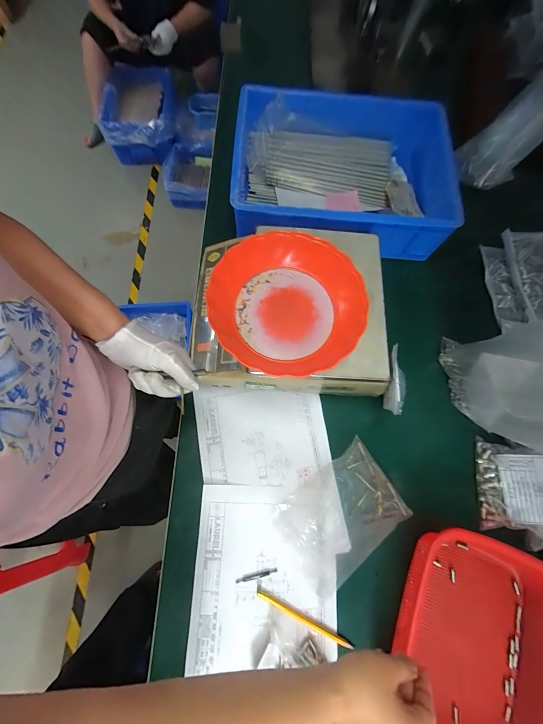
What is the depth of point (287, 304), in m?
0.395
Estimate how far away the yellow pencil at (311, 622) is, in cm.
42.7
